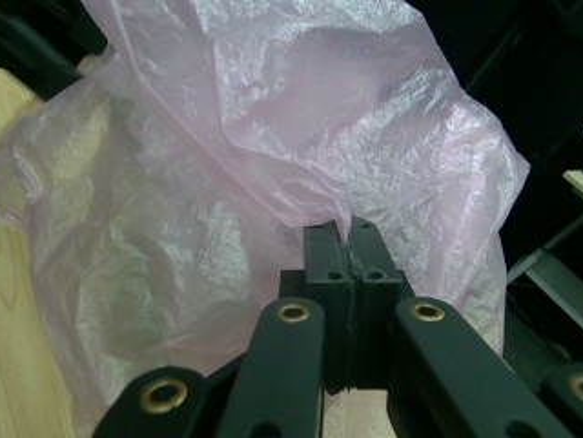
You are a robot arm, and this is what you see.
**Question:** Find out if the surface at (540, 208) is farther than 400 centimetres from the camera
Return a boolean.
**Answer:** false

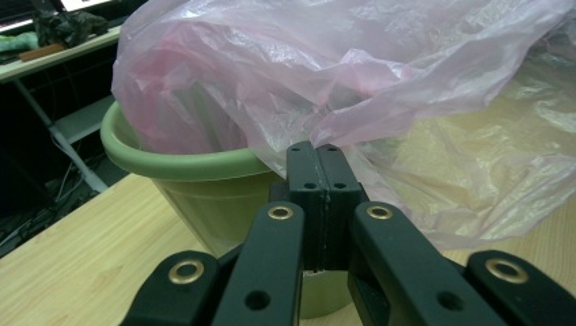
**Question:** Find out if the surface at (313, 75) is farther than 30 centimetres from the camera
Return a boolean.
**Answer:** false

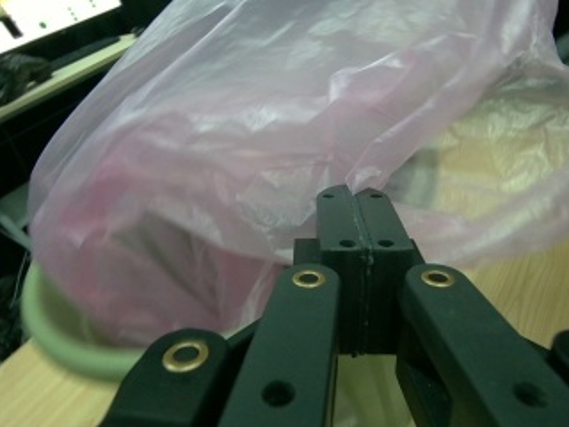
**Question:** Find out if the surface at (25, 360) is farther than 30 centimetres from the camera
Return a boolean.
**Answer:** true

